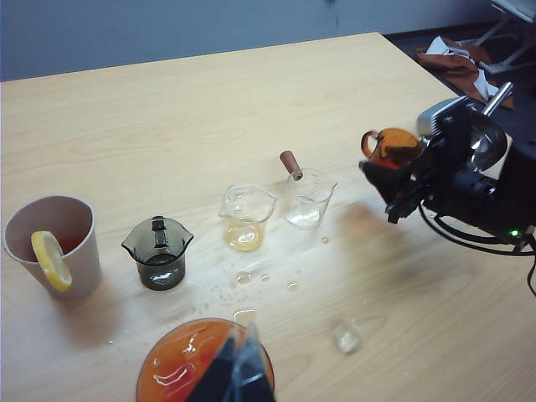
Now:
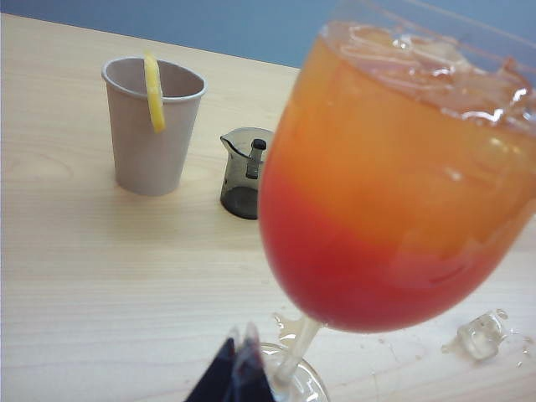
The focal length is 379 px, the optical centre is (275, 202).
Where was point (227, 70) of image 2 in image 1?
[116, 95]
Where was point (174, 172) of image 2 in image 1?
[95, 277]
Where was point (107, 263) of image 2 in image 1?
[69, 379]
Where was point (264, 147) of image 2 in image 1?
[163, 228]
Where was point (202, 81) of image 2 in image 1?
[91, 209]
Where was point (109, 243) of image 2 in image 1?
[64, 360]
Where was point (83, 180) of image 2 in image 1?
[24, 304]
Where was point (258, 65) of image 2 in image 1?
[145, 72]
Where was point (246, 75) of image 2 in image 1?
[136, 95]
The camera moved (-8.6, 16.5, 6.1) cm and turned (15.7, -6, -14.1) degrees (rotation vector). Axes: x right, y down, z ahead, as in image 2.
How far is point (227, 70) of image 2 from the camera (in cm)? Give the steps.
Same point in image 1: (116, 95)
Lens distortion: small
Without the rotation = (116, 95) rotated by (-15.7, 6, 14.1) degrees = (183, 175)
Parallax in y = 175 - 70 = 105 px
Pixels from centre = 175 - 202 = -27 px
Depth = (focal length * move down - pixels from centre * move ahead) / parallax = (379 * 16.5 - (-27) * 6.1) / 105 = (6253.5 - (-164.7)) / 105 = 6418.2 / 105 = 61.1 cm
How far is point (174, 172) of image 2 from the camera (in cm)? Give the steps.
Same point in image 1: (95, 277)
Lens distortion: small
Without the rotation = (95, 277) rotated by (-15.7, 6, 14.1) degrees = (103, 341)
Parallax in y = 341 - 172 = 169 px
Pixels from centre = 341 - 202 = 139 px
Depth = (focal length * move down - pixels from centre * move ahead) / parallax = (379 * 16.5 - 139 * 6.1) / 169 = (6253.5 - 847.9) / 169 = 5405.6 / 169 = 32.0 cm
